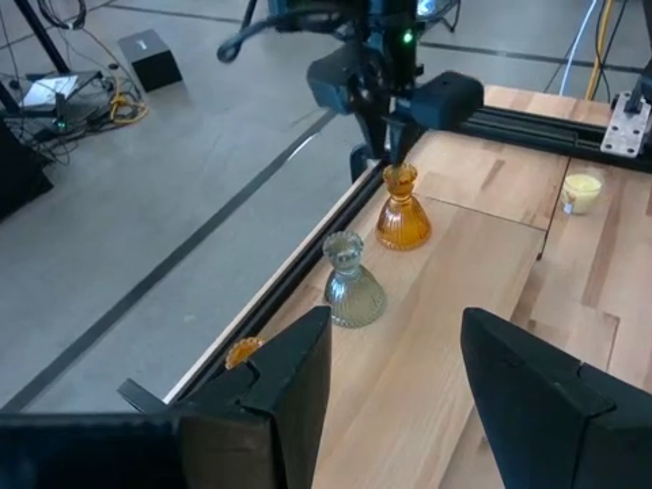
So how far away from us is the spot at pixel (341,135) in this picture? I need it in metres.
Roughly 2.35 m.
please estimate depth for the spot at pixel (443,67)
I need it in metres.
The camera is 2.70 m from the spot at pixel (443,67).
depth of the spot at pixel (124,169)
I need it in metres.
2.47 m.
